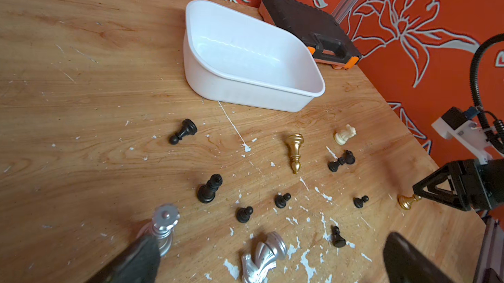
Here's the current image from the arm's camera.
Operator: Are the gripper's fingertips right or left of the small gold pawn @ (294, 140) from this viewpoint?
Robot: left
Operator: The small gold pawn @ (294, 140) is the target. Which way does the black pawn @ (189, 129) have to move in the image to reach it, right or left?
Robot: right
